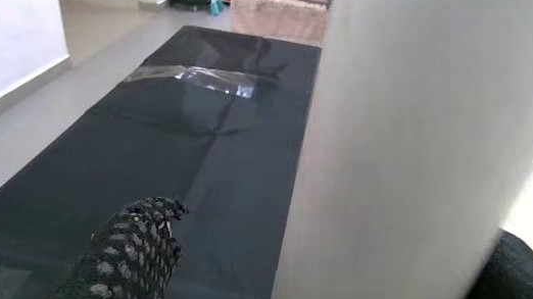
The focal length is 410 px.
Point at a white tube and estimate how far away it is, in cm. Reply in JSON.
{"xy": [450, 73], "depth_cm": 5.1}
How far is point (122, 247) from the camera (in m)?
0.07
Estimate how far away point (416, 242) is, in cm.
6.0
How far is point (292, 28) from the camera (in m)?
1.00
